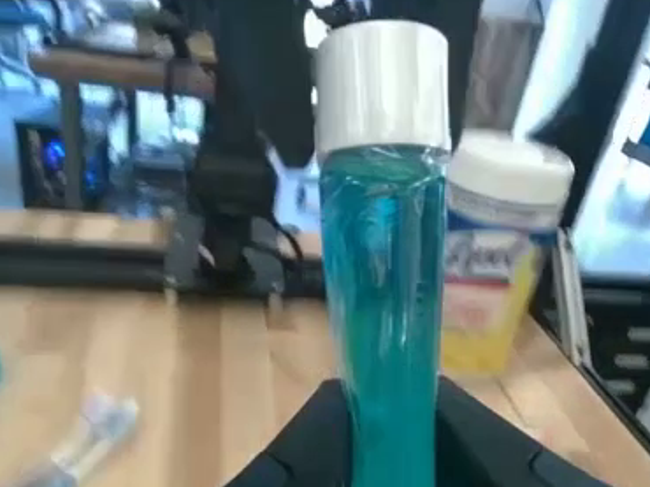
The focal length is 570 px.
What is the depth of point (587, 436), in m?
0.50
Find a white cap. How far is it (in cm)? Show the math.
Location: (380, 55)
Opposite edges: (318, 91), (446, 86)
Apparent size = √((446 − 318)² + (91 − 86)²) = 128 px
Physical size ≈ 2.1 cm
Distance from the camera = focal length × physical size / apparent size = 570 × 2.1 / 128 = 9.4 cm
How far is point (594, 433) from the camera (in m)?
0.50
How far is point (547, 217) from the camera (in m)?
0.46
